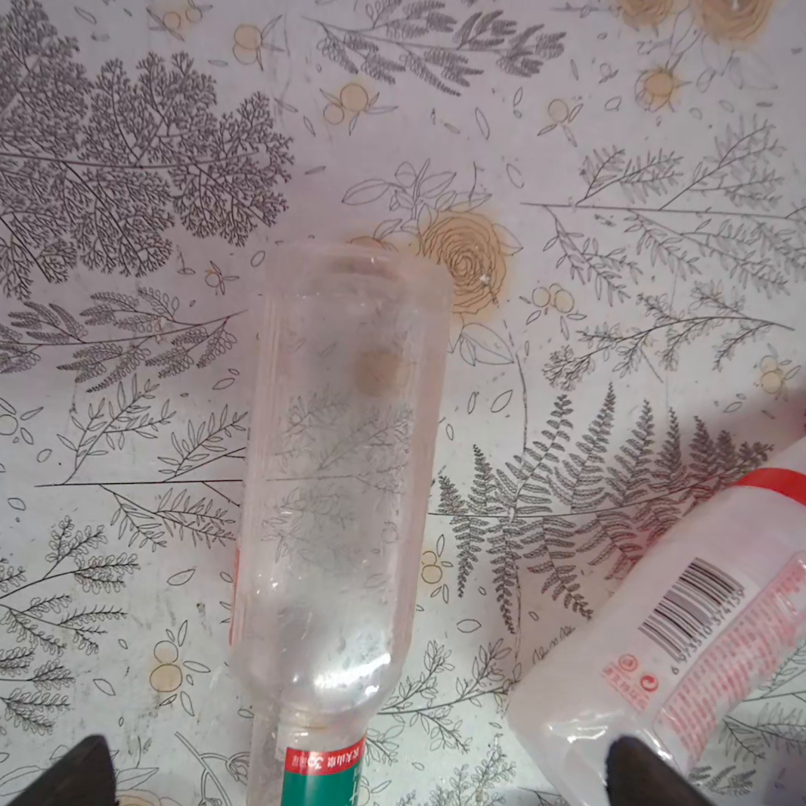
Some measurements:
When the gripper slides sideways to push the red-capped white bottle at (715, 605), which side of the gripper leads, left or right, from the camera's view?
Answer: Right
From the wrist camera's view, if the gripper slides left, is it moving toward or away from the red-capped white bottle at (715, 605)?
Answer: Away from
